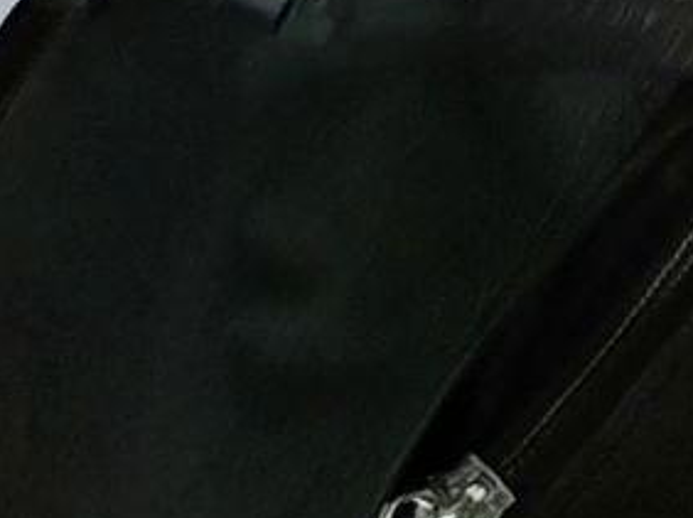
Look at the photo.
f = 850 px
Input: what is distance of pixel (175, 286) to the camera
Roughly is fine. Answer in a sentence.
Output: From the viewpoint of this photo, pixel (175, 286) is 18cm away.
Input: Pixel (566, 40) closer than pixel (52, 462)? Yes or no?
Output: Yes.
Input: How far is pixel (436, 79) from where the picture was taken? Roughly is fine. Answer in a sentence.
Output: Pixel (436, 79) sits 15cm from the camera.
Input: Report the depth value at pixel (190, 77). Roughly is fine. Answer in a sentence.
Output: The range from the camera to pixel (190, 77) is 20cm.
